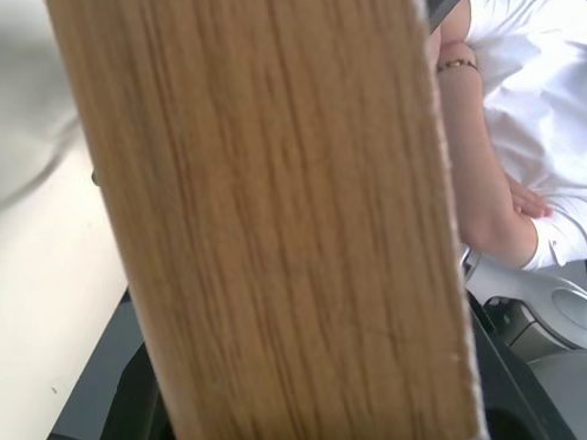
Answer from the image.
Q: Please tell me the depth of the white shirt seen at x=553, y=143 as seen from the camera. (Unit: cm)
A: approximately 83.7 centimeters
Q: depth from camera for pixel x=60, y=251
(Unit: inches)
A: approximately 8.6 inches
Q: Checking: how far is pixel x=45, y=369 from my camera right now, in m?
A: approximately 0.190 meters
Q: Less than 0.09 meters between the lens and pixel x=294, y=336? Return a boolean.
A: true
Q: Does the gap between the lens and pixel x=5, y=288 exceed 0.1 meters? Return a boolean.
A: true
